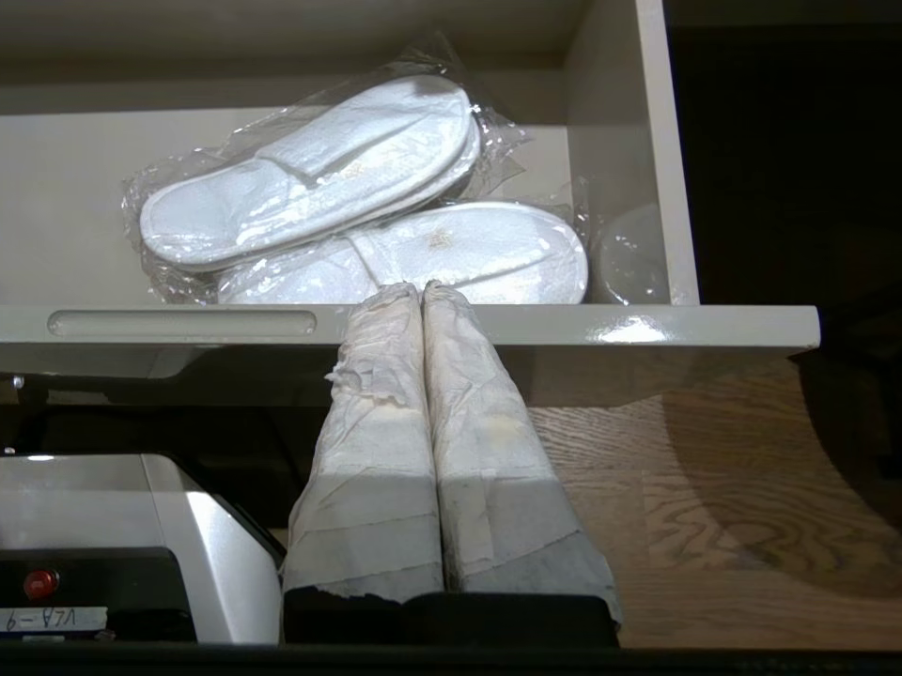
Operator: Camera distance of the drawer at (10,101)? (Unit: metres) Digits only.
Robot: 0.537
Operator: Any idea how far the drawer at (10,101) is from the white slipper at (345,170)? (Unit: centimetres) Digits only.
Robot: 32.3
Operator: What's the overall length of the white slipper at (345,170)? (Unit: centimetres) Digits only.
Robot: 26.0
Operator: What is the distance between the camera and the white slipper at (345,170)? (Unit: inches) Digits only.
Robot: 18.0
